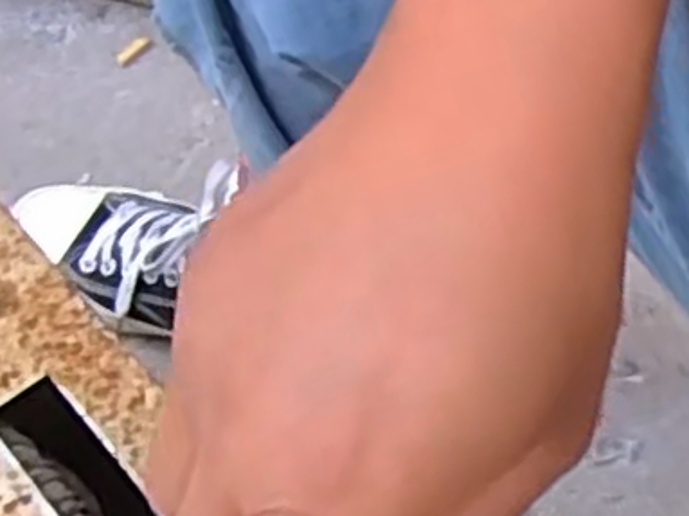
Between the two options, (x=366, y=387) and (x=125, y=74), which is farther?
(x=125, y=74)

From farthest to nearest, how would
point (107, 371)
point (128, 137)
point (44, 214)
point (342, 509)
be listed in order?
point (128, 137) > point (44, 214) > point (107, 371) > point (342, 509)

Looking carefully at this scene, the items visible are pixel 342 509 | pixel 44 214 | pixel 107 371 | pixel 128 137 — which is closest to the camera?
pixel 342 509

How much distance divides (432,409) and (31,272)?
31.3 centimetres

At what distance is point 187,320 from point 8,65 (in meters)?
0.668

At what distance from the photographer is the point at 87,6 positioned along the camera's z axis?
865 millimetres

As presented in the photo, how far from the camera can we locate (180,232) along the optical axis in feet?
2.117

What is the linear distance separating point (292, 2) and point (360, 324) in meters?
0.217

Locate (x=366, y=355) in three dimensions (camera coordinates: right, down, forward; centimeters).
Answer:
(0.4, 1.7, 19.7)

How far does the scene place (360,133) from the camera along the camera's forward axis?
216 millimetres

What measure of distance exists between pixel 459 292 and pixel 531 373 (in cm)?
1.9

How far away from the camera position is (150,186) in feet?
2.573

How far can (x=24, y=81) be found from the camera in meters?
0.827

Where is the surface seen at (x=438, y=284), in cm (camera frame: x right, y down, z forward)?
(1.6, 0.5, 20.0)

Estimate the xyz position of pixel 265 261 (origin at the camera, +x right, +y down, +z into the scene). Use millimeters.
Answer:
(-15, 1, 214)

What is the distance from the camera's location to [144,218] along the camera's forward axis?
2.261 feet

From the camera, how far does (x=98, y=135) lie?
805 mm

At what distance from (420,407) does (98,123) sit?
0.659m

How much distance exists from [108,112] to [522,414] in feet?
2.186

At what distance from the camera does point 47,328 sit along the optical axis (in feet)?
1.492

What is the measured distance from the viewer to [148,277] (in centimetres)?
65.6

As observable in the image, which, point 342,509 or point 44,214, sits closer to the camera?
point 342,509

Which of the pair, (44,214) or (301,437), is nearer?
(301,437)
